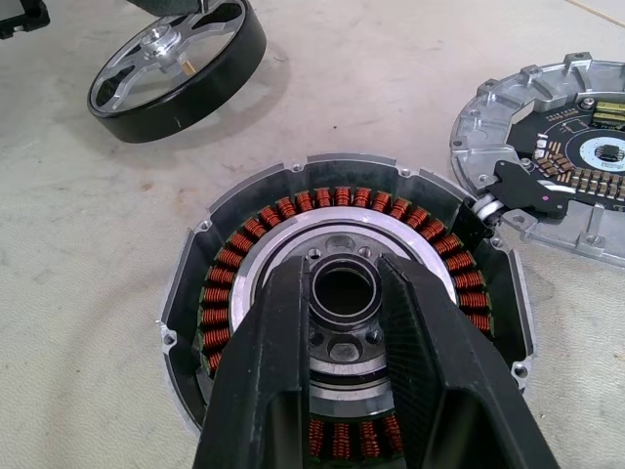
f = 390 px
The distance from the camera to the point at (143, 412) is 10.5 cm.
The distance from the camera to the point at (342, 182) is 12.3 cm.
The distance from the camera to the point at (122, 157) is 15.8 cm.
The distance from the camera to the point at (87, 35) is 20.6 cm.
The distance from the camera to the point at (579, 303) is 11.4 cm.
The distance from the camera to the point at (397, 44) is 19.0 cm.
